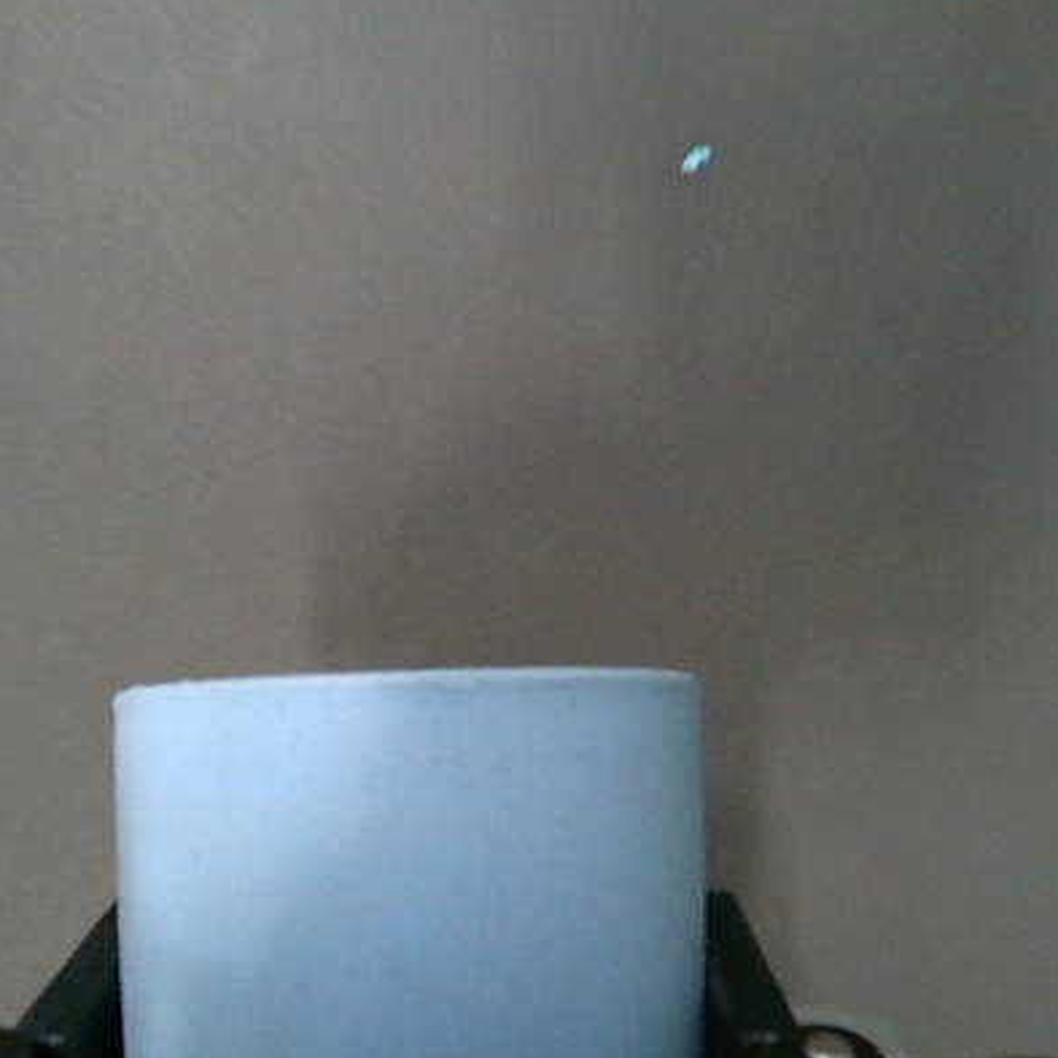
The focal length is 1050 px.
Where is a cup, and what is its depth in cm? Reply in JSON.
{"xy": [410, 889], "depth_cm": 10.8}
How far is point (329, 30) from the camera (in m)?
0.236
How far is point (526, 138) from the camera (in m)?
0.235
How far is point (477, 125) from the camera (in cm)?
23.5
